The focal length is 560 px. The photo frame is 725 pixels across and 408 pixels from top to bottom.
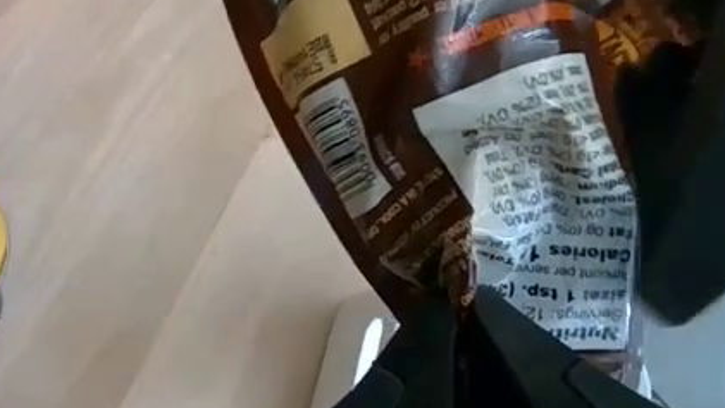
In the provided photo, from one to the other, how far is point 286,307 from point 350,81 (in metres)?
0.229

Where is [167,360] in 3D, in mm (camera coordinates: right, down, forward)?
(-94, 76, 275)

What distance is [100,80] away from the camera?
302mm

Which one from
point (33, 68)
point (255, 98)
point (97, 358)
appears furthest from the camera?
point (255, 98)

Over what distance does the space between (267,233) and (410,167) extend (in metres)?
0.231

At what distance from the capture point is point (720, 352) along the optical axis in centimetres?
213.3

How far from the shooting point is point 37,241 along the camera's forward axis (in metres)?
0.262

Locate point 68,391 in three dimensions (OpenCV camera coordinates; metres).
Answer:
(-0.129, 0.083, 0.250)

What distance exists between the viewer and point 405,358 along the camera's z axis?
0.243 feet

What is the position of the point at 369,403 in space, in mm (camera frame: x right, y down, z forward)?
(1, 23, 62)

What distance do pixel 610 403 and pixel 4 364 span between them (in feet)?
0.845

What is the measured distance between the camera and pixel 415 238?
10.6 cm

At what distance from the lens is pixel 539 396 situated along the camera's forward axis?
0.209 ft

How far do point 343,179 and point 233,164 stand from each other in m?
0.228

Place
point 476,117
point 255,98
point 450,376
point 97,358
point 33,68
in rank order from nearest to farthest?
point 450,376 < point 476,117 < point 97,358 < point 33,68 < point 255,98

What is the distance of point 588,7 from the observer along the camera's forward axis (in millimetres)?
105

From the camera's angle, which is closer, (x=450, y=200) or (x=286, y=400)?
(x=450, y=200)

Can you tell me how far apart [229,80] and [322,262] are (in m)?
0.123

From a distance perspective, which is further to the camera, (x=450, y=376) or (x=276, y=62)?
(x=276, y=62)

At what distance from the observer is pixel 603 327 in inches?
4.12

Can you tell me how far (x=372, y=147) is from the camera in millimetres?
107

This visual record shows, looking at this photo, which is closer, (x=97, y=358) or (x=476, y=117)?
(x=476, y=117)

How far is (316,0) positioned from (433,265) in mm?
54
